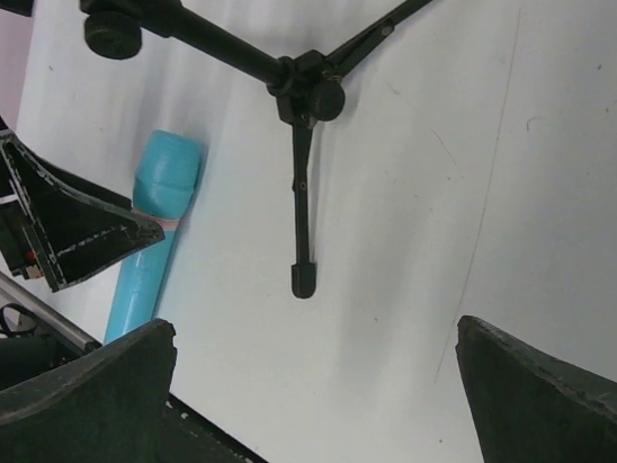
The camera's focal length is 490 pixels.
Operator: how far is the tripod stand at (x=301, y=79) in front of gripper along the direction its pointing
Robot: 16.8 cm.
